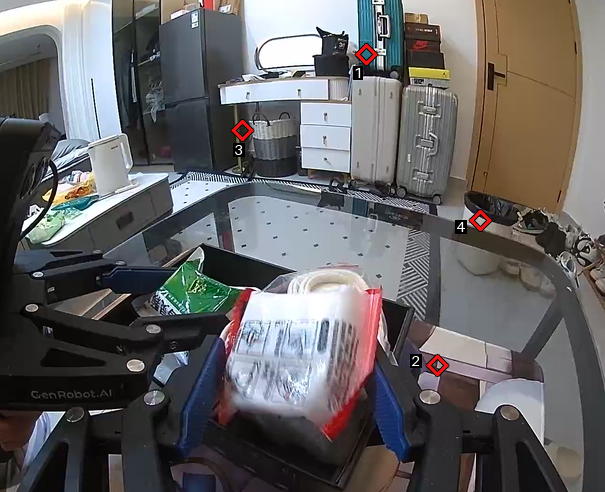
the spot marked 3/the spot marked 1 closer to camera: the spot marked 1
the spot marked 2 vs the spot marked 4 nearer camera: the spot marked 2
